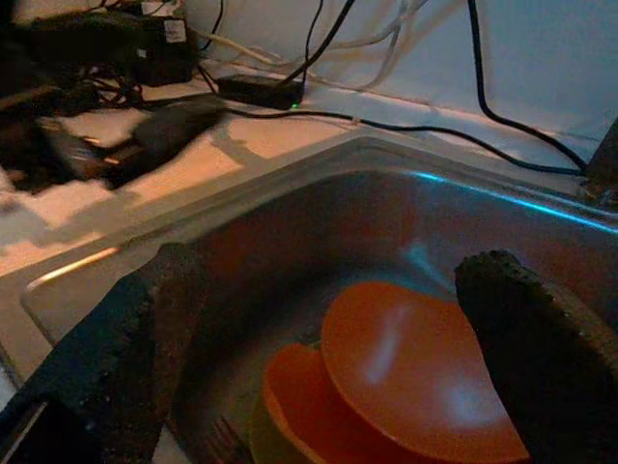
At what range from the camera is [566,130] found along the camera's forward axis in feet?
1.319

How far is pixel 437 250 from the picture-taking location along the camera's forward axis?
0.430 meters

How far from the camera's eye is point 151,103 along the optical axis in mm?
574

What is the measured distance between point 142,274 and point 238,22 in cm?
66.2

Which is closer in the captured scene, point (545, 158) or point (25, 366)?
point (25, 366)

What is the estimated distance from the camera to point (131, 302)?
7.0 cm

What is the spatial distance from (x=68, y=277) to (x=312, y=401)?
0.659ft

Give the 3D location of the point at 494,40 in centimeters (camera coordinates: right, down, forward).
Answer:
(19.5, -19.8, 40.4)

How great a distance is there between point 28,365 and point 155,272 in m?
0.166

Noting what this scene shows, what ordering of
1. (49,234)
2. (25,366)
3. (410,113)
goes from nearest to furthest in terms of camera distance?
(25,366)
(49,234)
(410,113)

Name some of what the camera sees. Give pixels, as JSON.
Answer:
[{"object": "fork", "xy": [225, 445]}, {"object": "smaller orange plate", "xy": [289, 396]}]

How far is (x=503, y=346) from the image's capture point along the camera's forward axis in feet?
0.275

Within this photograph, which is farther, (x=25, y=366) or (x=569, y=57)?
(x=569, y=57)

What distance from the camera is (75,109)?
1.776 ft

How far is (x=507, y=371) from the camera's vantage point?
0.272 feet

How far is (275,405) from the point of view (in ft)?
0.765

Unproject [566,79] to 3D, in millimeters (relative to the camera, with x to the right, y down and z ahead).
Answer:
(255, -148, 382)

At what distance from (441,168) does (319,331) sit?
221 mm
